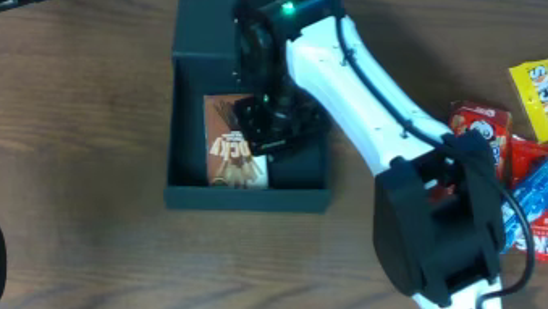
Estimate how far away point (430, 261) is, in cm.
59.2
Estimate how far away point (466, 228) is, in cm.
59.9
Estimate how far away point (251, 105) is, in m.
0.85
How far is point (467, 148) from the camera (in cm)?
56.9
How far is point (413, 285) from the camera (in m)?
0.60
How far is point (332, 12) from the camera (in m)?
0.68
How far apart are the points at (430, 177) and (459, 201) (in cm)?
3.8
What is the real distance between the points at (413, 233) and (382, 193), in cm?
3.9
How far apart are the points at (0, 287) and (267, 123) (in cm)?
37.5
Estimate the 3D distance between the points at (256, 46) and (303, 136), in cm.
16.4
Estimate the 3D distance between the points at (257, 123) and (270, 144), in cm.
3.0
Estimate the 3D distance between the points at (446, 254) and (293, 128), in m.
0.28
